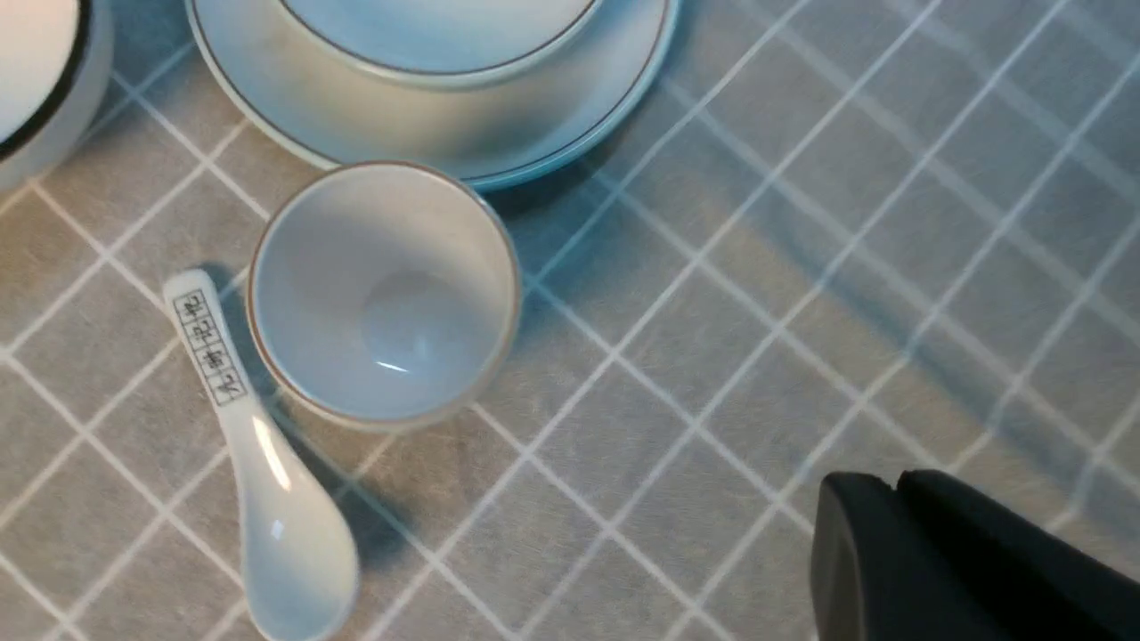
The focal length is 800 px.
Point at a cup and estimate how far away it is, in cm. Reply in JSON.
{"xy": [386, 290], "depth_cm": 28.0}
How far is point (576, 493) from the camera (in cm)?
27.9
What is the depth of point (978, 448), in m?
0.292
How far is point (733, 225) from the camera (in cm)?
30.2
